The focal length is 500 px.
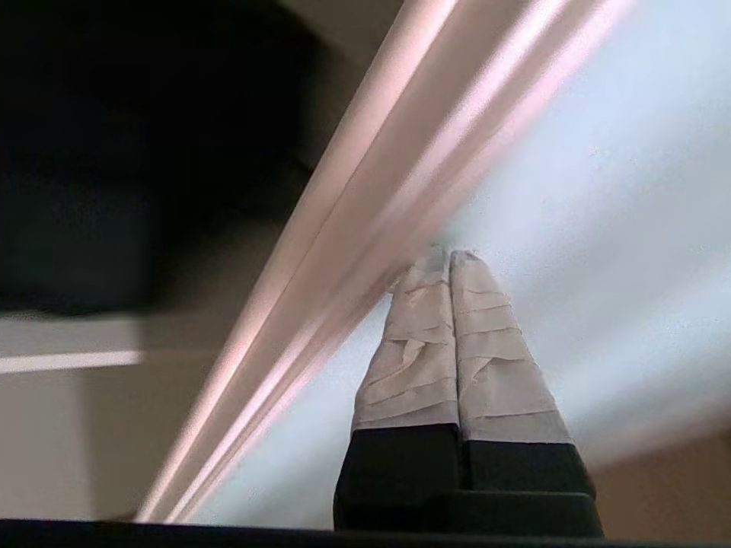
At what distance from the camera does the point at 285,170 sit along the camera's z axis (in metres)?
0.41

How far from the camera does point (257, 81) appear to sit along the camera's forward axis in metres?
0.41

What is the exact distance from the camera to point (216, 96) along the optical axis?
37.9 centimetres

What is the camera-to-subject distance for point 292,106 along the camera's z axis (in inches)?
16.73

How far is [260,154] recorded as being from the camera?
1.293 feet
